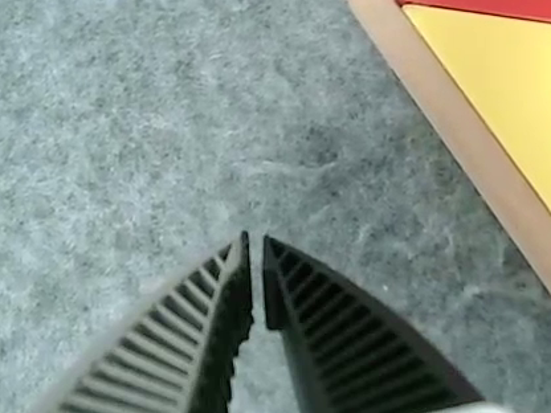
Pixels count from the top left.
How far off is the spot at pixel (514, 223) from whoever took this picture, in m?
0.151 m
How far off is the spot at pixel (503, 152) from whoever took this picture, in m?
0.153 m
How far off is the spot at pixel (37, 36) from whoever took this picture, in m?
0.206 m
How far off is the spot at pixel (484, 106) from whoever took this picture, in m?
0.155 m
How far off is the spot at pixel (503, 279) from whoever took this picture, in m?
0.155 m
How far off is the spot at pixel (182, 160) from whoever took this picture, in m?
0.185 m
